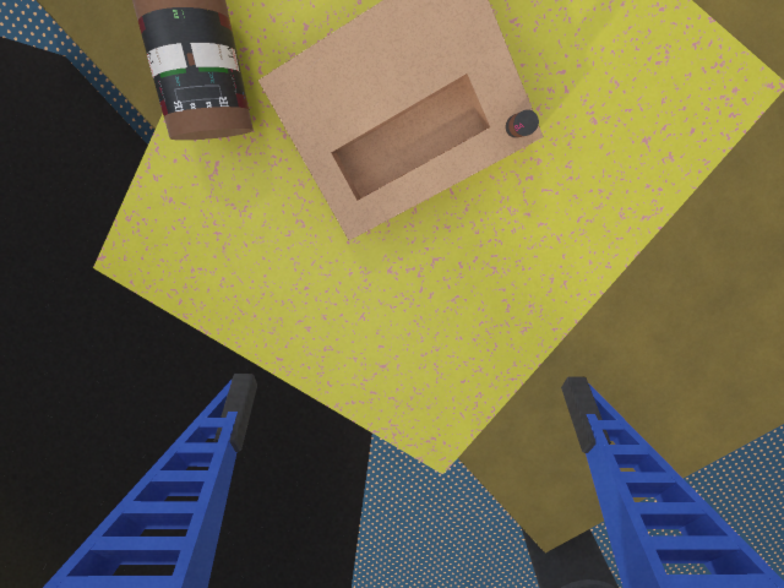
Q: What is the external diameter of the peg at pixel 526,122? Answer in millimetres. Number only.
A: 17
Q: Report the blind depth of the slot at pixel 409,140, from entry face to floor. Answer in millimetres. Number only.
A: 27
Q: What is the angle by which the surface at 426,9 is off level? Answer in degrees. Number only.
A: 0
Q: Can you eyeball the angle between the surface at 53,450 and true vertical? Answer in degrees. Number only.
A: 0
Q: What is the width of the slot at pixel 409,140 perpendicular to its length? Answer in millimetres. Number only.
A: 42
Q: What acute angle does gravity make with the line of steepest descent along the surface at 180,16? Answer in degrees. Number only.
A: 70
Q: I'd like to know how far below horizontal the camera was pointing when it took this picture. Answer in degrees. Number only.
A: 72
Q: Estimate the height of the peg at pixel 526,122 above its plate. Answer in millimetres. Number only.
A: 28
